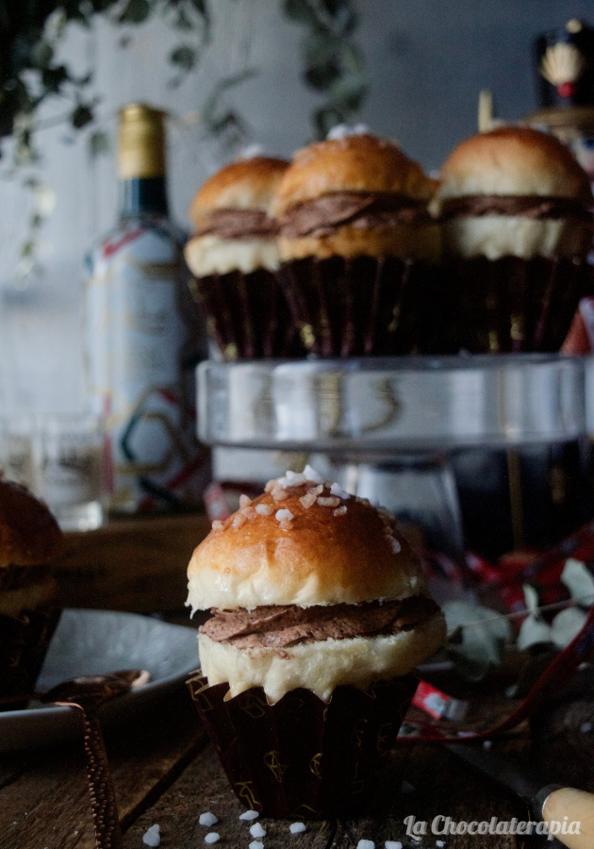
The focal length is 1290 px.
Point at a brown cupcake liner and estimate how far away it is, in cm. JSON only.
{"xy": [305, 745], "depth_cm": 42.0}
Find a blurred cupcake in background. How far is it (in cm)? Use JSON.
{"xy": [357, 246], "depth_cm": 58.3}
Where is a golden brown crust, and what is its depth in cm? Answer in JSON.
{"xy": [303, 557], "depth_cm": 41.2}
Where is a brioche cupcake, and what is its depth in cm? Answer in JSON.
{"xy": [308, 645], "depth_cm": 41.1}
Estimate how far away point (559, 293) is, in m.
0.616
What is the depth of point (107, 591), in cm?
63.1
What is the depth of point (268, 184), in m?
0.633
